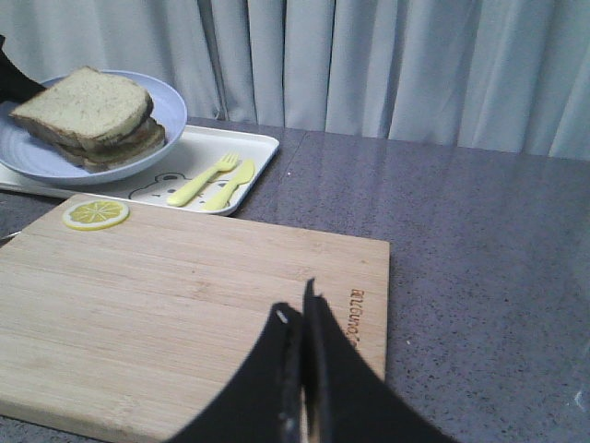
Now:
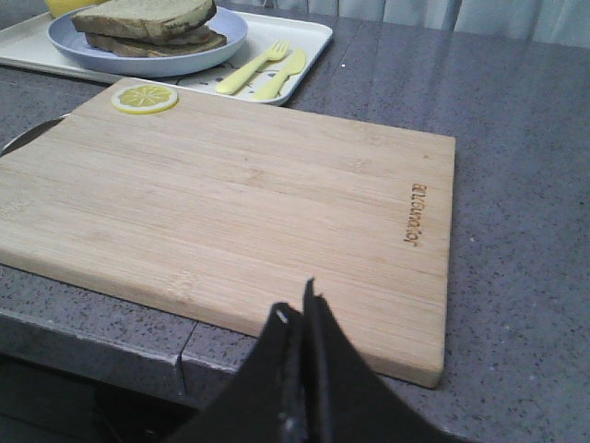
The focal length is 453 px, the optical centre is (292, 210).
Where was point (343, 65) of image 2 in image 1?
[289, 173]
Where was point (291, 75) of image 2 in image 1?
[240, 184]
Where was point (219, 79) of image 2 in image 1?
[172, 191]
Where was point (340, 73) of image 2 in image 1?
[286, 181]
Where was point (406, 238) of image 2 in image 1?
hidden
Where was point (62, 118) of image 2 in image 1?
[11, 237]
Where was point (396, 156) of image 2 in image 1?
[336, 262]
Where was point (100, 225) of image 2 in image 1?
[41, 351]
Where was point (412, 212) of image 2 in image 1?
[351, 319]
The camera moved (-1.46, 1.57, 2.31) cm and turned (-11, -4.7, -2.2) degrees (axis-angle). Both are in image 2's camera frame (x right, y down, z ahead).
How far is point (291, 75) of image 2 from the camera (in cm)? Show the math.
In image 1: (240, 184)
Lens distortion: small
With the camera's turn undone = (240, 184) rotated by (11, 4.7, 2.2) degrees = (279, 94)
Shift in y = 94 − 75 = 19 px
Pixels from centre = 94 − 210 = -116 px
Depth = (focal length × move down − pixels from centre × move ahead) / shift = (453 × 1.57 − (-116) × 2.31) / 19 = (711.21 − (-267.96)) / 19 = 979.17 / 19 = 51.5 cm
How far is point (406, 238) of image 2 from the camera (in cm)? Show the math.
In image 1: hidden, so can't triangulate
Estimated depth ≈ 29.4 cm
